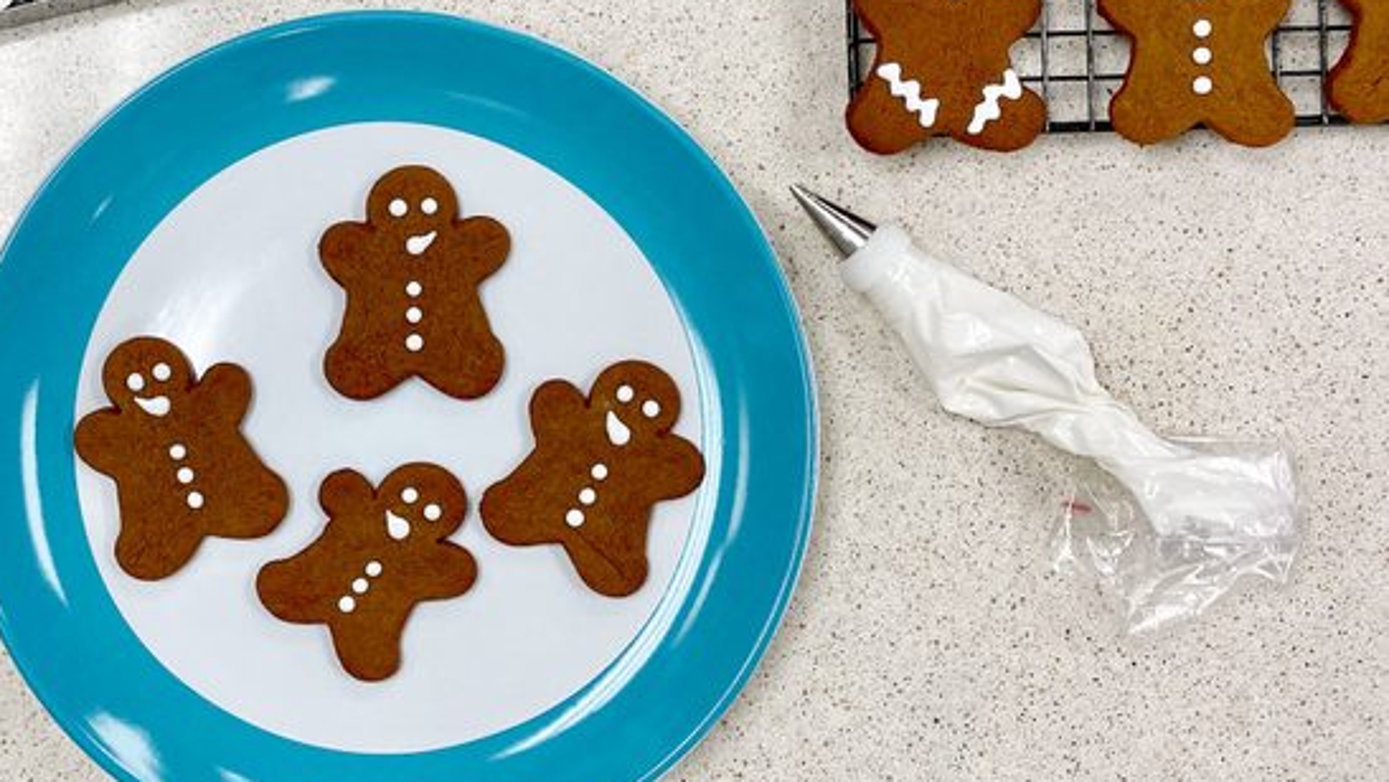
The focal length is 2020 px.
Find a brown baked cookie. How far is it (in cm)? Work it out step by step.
Location: (176, 458)
Endpoints: (138, 338), (204, 539)
Size in the image = √((204 − 138)² + (539 − 338)²) = 212 px
Actual size ≈ 6.3 cm
Distance from the camera = focal length × actual size / size in the image = 2020 × 6.3 / 212 = 60.0 cm
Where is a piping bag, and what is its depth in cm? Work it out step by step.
Location: (1057, 397)
Endpoints: (793, 189), (1281, 580)
Size in the image = √((1281 − 793)² + (580 − 189)²) = 625 px
Actual size ≈ 18.4 cm
Distance from the camera = focal length × actual size / size in the image = 2020 × 18.4 / 625 = 59.5 cm
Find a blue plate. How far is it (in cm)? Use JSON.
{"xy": [308, 775], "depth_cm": 60.7}
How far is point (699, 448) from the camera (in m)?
0.604
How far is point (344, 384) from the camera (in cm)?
60.2
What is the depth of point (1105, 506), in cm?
60.6
